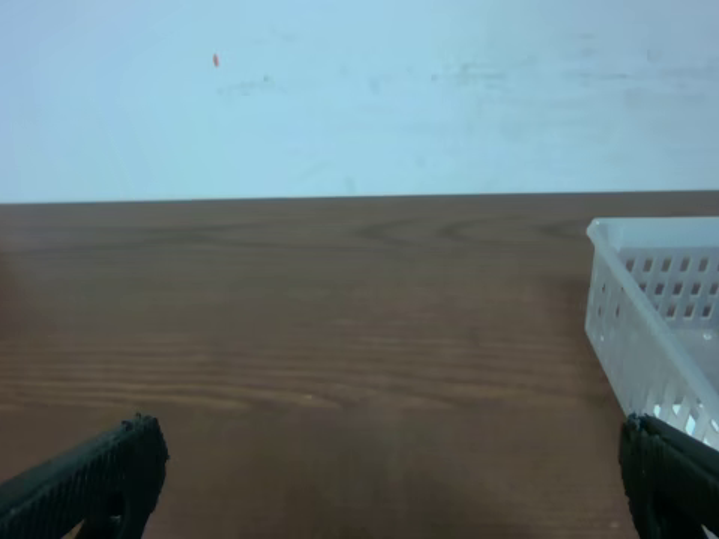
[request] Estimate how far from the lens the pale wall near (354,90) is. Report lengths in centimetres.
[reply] Looks like 54.2cm.
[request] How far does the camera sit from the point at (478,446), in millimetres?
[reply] I'd say 288mm.
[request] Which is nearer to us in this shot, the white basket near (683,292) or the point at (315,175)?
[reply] The white basket near (683,292) is nearer.
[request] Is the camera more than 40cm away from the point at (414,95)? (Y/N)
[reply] Y
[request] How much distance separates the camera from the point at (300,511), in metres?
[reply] Approximately 0.262m.
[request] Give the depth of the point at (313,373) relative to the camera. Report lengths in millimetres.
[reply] Somewhere near 351mm.
